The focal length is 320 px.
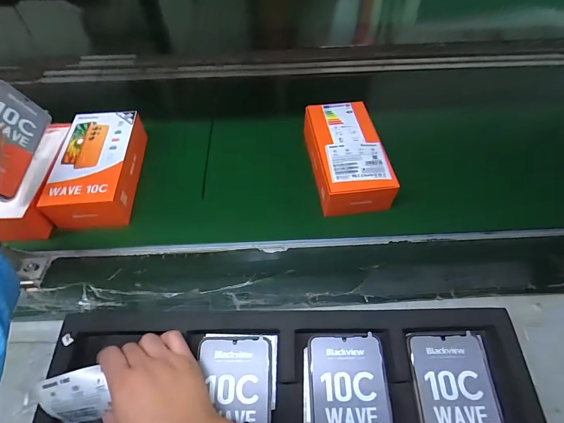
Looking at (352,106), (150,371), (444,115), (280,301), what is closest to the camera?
(150,371)

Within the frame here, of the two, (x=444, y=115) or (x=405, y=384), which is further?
(x=444, y=115)

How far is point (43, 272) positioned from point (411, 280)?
0.484 m

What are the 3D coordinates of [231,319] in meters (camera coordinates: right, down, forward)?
(-0.056, 0.121, 0.359)

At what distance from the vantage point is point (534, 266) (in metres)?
0.436

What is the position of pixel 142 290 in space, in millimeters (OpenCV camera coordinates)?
(-176, 99, 406)

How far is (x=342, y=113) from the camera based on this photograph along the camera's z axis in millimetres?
525

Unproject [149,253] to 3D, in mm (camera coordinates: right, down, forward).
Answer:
(-182, 57, 443)

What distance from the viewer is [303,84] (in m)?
1.225

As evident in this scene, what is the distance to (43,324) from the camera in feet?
1.244

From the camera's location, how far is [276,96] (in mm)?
1283

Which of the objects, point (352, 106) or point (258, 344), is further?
point (352, 106)

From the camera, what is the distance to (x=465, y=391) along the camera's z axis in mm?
325

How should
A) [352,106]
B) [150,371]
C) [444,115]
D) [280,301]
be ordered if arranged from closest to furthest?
1. [150,371]
2. [280,301]
3. [352,106]
4. [444,115]

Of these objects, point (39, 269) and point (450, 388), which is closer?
point (450, 388)

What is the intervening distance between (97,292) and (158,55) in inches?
37.25

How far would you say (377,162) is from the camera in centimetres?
46.5

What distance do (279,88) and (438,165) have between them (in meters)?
0.673

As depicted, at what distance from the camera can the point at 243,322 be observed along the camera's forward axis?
1.175ft

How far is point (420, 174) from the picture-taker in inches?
50.09

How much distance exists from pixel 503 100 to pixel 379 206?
85.4 cm

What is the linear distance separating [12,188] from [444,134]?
4.533ft

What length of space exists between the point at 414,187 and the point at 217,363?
111.9cm
